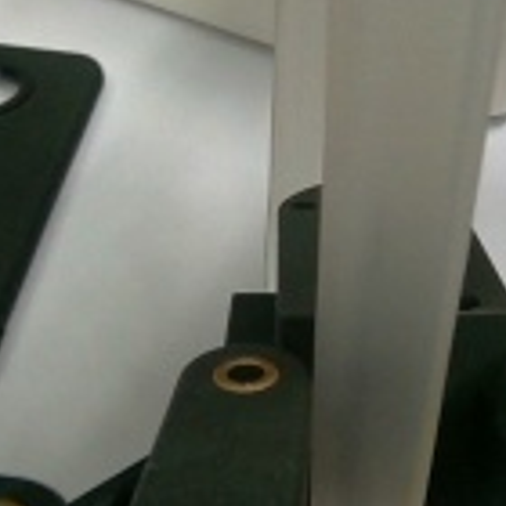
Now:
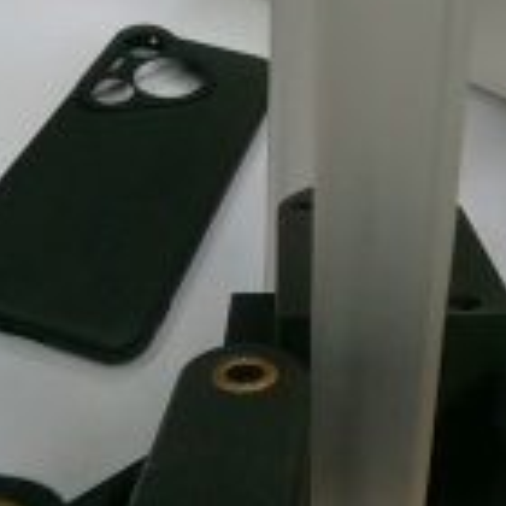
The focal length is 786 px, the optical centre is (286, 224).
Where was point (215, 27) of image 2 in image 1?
[30, 27]
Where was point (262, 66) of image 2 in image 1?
[87, 64]
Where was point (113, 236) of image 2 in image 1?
out of view
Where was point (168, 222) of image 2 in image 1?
out of view
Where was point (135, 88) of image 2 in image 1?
out of view
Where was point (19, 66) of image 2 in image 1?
out of view
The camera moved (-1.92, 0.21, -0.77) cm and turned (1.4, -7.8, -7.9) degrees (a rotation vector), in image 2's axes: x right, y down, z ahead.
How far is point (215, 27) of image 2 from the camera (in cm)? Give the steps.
Match in image 1: (30, 27)
Lens distortion: small
With the camera's turn undone = (30, 27) rotated by (-1.4, 7.8, 7.9) degrees = (172, 28)
Shift in x = 172 - 215 = -43 px
Pixels from centre = 172 - 286 = -114 px
Depth = (focal length × move right - pixels from centre × move ahead) / shift = (786 × (-1.92) - (-114) × (-0.77)) / (-43) = (-1509.12 - 87.78) / (-43) = -1596.9 / (-43) = 37.1 cm
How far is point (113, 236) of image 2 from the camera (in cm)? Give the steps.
Match in image 1: out of view, so can't triangulate
Depth by eye ≈ 26.5 cm
